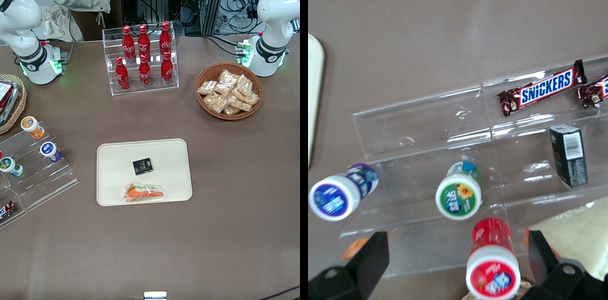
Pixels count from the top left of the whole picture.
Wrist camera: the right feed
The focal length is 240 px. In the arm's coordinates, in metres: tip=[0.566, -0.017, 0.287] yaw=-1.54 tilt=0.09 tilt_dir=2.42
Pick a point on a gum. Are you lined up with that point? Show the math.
Gum: pixel (458, 194)
Where the gripper would land: (480, 148)
Offset right in the picture: about -0.019 m
Offset up in the picture: about -0.024 m
Picture right, in the arm's axes = (cos(yaw), sin(yaw)) = (cos(-1.54), sin(-1.54)) = (0.031, -1.000)
Picture up, in the arm's axes = (-sin(yaw), cos(yaw)) = (1.000, 0.031)
Move = offset right * picture right + offset up * picture up = -0.019 * (0.031, -1.000) + (-0.024) * (1.000, 0.031) = (-0.025, 0.018) m
Target = tip + move = (0.566, -0.017) + (-0.025, 0.018) = (0.541, 0.001) m
Length of the move = sqrt((-0.025)^2 + 0.018^2) = 0.031 m
Lined up (within 0.02 m)? 0.031 >= 0.02, so no
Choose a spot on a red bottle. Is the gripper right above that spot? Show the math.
Red bottle: pixel (491, 265)
Where the gripper would land: (480, 148)
Offset right in the picture: about 0.019 m
Offset up in the picture: about -0.074 m
Picture right, in the arm's axes = (cos(yaw), sin(yaw)) = (cos(-1.54), sin(-1.54)) = (0.031, -1.000)
Picture up, in the arm's axes = (-sin(yaw), cos(yaw)) = (1.000, 0.031)
Move = offset right * picture right + offset up * picture up = 0.019 * (0.031, -1.000) + (-0.074) * (1.000, 0.031) = (-0.073, -0.021) m
Target = tip + move = (0.566, -0.017) + (-0.073, -0.021) = (0.493, -0.038) m
Length of the move = sqrt((-0.073)^2 + (-0.021)^2) = 0.076 m
Lined up (within 0.02 m)? 0.076 >= 0.02, so no
